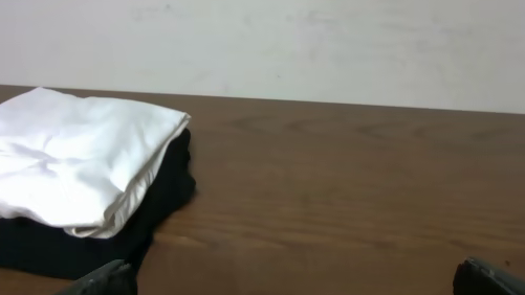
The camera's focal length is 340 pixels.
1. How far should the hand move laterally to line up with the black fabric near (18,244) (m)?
left: 0.222m
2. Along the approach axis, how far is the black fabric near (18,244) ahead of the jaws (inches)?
5.4in
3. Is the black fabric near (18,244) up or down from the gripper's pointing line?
down
